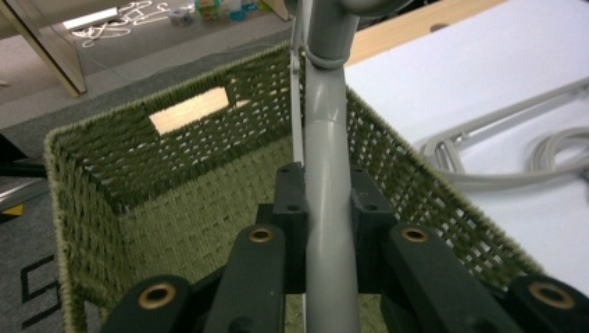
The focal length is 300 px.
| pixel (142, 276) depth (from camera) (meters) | 0.295 |
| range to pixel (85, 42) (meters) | 1.689 |
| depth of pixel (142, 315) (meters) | 0.053 |
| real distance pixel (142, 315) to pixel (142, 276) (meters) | 0.283 |
